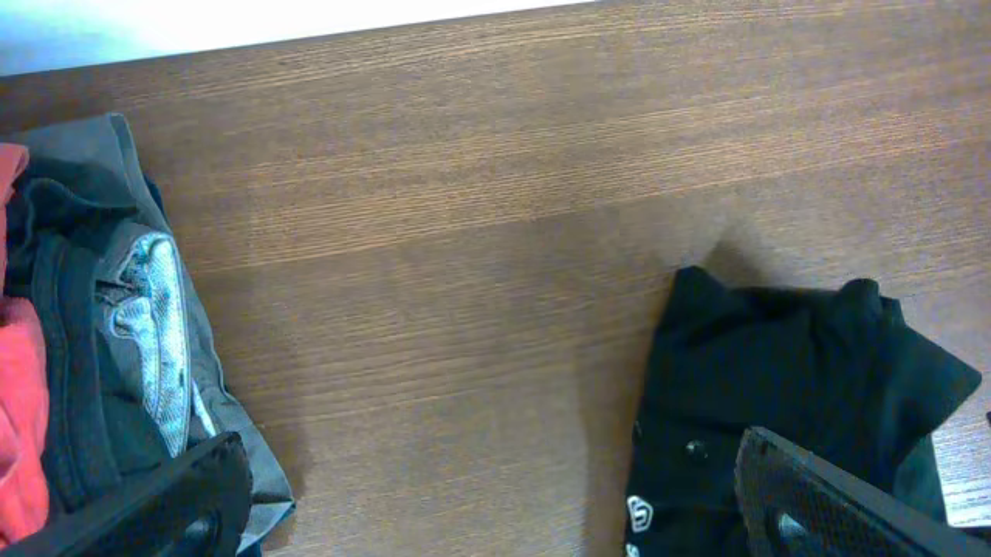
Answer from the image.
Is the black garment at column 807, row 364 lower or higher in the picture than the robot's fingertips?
Higher.
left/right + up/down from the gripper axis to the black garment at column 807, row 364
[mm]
Right by 204 mm; down by 122 mm.
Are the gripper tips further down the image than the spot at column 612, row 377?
Yes.
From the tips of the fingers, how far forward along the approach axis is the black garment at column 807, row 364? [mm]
200 mm.
